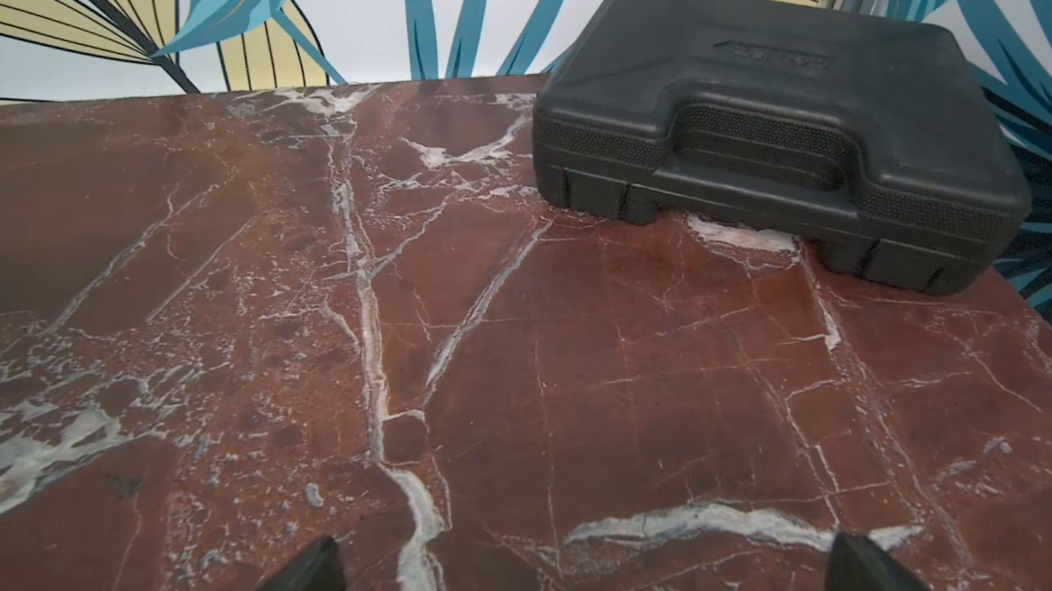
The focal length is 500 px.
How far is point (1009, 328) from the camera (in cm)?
25.0
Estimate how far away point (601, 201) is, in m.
0.273
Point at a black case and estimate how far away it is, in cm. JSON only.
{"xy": [772, 115], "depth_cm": 25.2}
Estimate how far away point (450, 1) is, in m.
0.386
